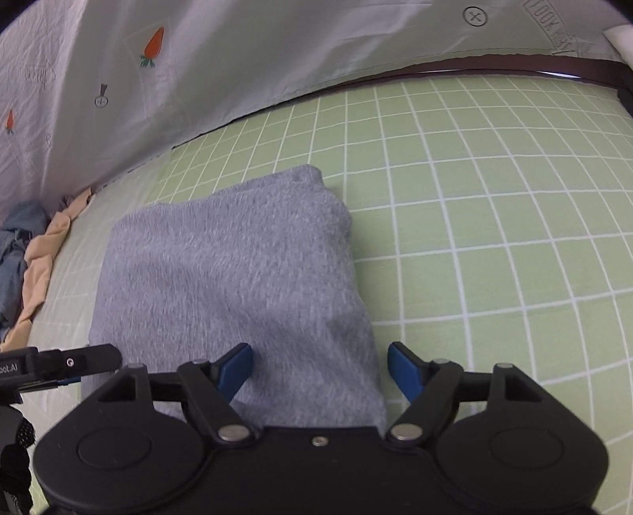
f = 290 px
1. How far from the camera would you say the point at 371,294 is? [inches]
7.5 in
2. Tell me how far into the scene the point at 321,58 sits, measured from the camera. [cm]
31.3 cm
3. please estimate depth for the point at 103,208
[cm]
45.3 cm
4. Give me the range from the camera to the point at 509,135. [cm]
22.6 cm
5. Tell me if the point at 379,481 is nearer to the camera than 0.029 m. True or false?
false
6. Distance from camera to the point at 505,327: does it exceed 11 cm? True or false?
true
